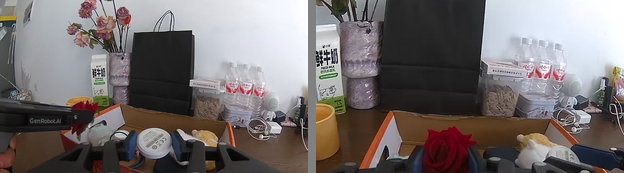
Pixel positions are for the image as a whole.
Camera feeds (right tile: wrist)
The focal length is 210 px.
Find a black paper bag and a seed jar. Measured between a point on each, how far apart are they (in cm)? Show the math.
Black paper bag: at (433, 52), depth ≈ 51.6 cm
Seed jar: at (499, 94), depth ≈ 55.0 cm
Gap across the image ≈ 20.4 cm
Depth gap = 55.0 - 51.6 = 3.4 cm
Distance = √(gap across the image² + depth gap²) = √(20.4² + 3.4²) = 20.7 cm
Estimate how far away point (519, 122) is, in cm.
39.8
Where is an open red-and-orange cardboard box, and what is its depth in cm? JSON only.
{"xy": [475, 121], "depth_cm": 39.4}
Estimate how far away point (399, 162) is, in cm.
10.1
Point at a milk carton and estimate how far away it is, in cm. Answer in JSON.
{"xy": [327, 69], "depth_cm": 45.5}
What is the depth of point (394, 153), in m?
0.347
